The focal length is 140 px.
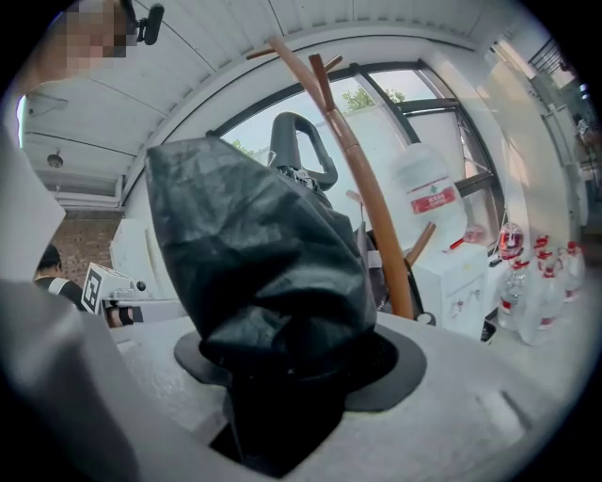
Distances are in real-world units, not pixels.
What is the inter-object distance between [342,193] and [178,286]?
3.572ft

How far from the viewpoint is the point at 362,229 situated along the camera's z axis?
0.700ft

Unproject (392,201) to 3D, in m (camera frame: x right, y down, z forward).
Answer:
(0.689, -0.274, 0.931)

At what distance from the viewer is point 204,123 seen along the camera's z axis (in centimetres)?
103.2

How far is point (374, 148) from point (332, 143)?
1.099 feet

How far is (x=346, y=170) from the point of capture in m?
0.99

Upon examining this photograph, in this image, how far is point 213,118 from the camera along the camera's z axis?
1024 mm

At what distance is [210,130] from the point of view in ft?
3.76

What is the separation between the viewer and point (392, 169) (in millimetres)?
513

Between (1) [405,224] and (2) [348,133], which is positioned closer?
(2) [348,133]

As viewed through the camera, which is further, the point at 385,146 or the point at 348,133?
the point at 385,146

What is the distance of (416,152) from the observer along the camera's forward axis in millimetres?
407

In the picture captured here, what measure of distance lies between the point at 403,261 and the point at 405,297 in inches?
2.08

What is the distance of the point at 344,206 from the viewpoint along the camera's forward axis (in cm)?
101.9

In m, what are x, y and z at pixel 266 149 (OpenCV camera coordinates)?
(-0.300, -0.802, 1.132)

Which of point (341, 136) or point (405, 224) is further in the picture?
point (405, 224)

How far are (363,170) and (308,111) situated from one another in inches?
52.67

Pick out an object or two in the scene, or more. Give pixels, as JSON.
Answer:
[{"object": "folded black umbrella", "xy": [253, 254]}]
